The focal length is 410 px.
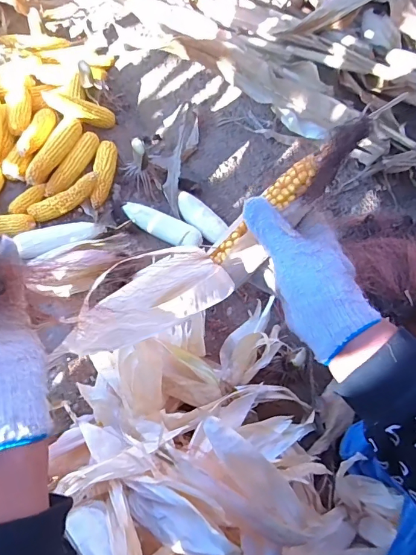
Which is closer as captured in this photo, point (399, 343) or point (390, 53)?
point (399, 343)

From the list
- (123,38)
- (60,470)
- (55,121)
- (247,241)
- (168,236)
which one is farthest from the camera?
(123,38)

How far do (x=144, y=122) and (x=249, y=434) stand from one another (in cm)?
85.5

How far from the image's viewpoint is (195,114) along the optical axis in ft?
3.508

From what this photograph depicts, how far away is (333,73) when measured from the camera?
1036 mm

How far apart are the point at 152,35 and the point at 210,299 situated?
109.7 cm

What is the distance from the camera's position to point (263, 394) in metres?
0.730

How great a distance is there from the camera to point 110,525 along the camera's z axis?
1.642 ft

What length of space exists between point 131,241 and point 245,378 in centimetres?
40.3

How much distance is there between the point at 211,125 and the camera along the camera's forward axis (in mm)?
1084

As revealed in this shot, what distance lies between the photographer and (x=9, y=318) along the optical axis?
29.6 centimetres

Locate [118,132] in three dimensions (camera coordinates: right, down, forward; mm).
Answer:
(-245, -396, 1114)

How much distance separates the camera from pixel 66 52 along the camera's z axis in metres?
1.170

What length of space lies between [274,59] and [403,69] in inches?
12.22

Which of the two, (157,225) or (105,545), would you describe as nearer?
(105,545)

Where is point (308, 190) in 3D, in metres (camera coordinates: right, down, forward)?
(0.089, -0.077, 0.360)

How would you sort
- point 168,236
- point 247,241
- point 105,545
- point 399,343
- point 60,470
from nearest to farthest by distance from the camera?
1. point 399,343
2. point 247,241
3. point 105,545
4. point 60,470
5. point 168,236

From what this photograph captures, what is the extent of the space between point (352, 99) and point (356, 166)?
0.702 ft

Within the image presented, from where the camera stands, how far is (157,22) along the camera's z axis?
114.3 cm

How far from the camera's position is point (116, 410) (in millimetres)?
715

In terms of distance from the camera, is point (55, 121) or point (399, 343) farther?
point (55, 121)

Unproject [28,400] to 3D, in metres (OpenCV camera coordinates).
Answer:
(-0.111, 0.076, 0.252)

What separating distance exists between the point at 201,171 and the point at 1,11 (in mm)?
834
